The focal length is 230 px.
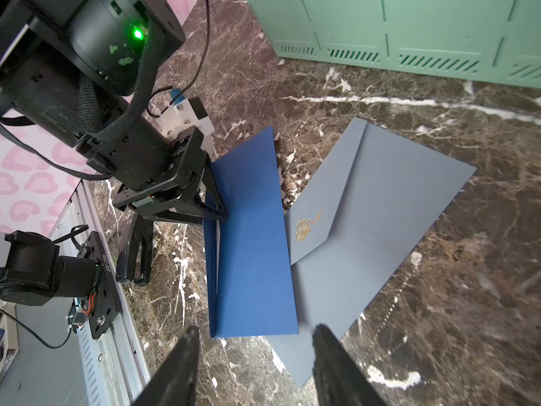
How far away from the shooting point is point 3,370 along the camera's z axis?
19.18 inches

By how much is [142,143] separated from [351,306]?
21.5 cm

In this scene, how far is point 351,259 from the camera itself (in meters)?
0.21

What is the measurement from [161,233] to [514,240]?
0.39 metres

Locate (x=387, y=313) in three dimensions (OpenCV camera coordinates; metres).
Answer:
(0.092, 0.082, 0.191)

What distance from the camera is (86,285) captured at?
376mm

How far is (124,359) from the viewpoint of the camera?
32.0cm

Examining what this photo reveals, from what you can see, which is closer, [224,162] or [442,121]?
[442,121]

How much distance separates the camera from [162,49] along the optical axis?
0.14 m

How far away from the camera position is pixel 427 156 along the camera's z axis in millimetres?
209

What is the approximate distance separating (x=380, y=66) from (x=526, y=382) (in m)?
0.26

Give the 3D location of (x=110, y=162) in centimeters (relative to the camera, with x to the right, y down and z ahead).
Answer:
(-12.7, -3.0, 17.7)

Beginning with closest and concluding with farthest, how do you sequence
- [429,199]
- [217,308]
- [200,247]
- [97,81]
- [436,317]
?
1. [97,81]
2. [436,317]
3. [429,199]
4. [217,308]
5. [200,247]

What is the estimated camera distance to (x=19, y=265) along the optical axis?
0.30 metres

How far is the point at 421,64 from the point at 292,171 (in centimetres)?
14.8

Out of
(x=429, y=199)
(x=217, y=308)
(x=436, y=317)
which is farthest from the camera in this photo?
(x=217, y=308)

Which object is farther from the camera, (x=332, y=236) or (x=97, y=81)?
(x=332, y=236)

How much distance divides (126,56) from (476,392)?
0.30m

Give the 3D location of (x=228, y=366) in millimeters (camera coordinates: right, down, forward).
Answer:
(-45, 161, 242)

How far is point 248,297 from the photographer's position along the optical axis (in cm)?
24.7

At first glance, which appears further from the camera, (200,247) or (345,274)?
(200,247)

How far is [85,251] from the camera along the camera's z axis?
1.434 feet

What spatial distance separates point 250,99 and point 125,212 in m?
0.31
